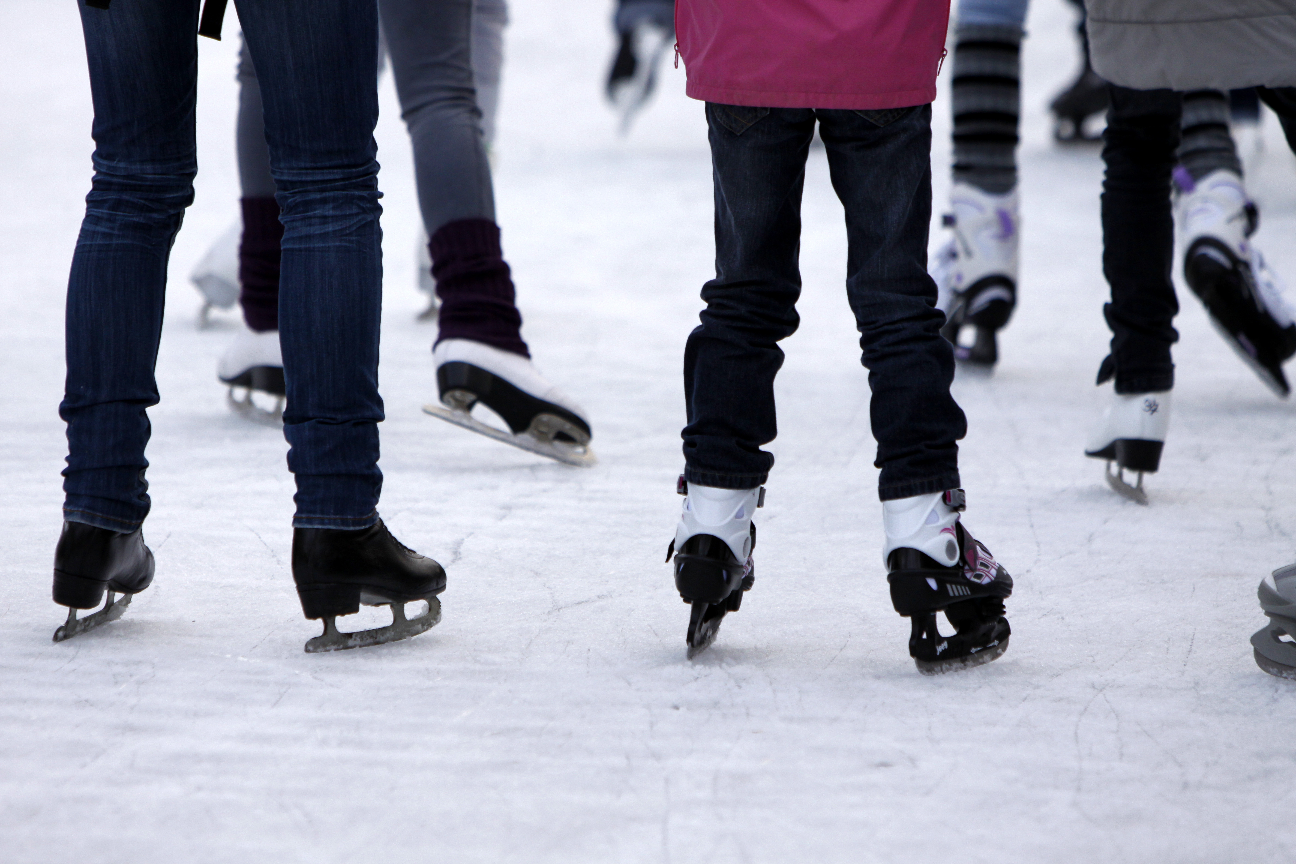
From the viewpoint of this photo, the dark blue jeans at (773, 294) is 9.2 ft away.
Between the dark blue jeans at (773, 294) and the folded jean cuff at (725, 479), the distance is 0.8 ft.
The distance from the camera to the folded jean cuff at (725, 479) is 9.2 ft.
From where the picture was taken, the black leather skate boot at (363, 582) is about 9.2 ft away.
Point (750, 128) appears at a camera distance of 9.0 ft.
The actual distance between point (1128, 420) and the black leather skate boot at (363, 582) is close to 4.8 ft.
